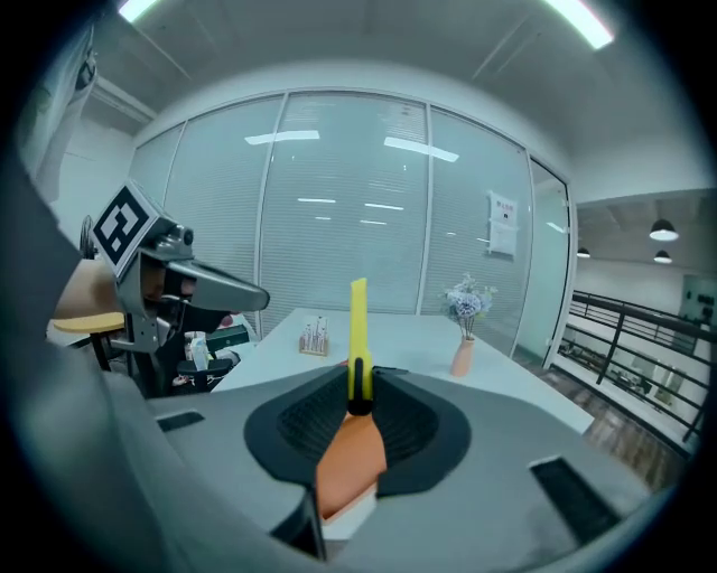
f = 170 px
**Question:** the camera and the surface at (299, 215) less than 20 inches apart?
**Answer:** nope

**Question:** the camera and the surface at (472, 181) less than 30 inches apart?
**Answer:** nope

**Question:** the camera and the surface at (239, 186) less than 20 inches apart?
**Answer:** nope

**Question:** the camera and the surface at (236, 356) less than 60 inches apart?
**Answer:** yep

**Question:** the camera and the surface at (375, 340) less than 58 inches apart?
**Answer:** yep

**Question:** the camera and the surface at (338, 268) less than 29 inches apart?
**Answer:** nope

